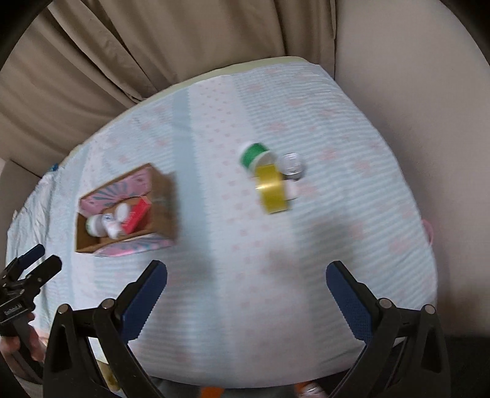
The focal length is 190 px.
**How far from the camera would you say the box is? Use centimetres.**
Close to 33.9cm.

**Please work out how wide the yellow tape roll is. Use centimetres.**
That'd be about 4.5cm.

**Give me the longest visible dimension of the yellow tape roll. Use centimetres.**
Best guess, 8.9cm.

